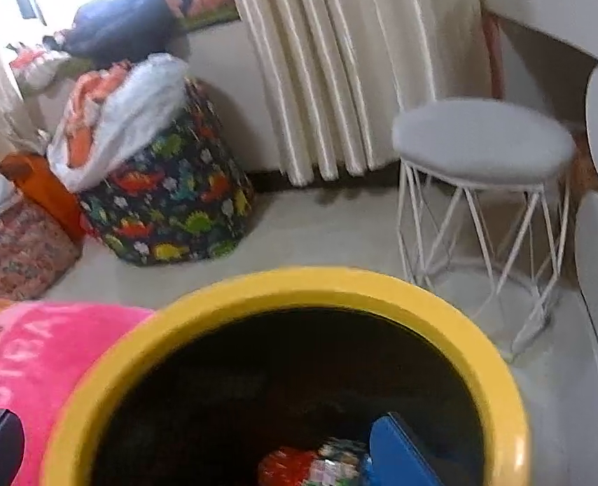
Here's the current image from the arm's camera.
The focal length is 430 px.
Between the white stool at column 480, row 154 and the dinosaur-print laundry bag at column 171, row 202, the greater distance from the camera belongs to the dinosaur-print laundry bag.
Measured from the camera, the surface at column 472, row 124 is 721 mm away.
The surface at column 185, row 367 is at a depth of 299 mm.
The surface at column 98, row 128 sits 1045 mm from the camera.
